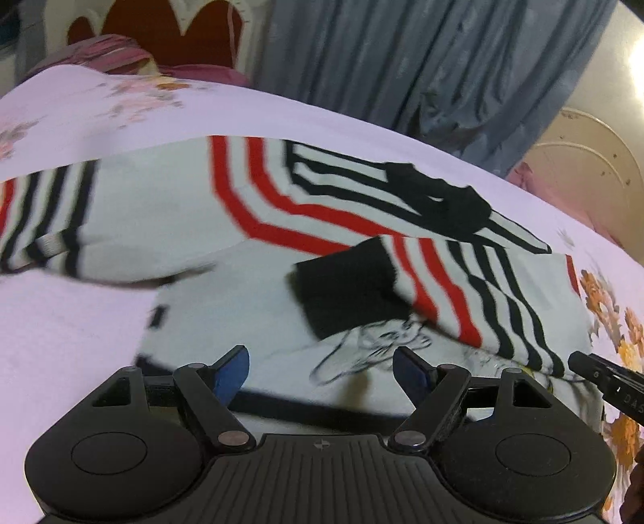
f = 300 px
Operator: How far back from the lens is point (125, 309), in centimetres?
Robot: Roughly 16.4 cm.
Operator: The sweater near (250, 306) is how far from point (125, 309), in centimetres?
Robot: I get 8.4 cm.
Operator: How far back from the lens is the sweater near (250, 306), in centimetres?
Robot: 18.8 cm.
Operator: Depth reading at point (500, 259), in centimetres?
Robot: The depth is 29.2 cm.
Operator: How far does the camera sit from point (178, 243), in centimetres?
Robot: The camera is 19.8 cm from point (178, 243).
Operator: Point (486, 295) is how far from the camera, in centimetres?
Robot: It's 23.6 cm away.
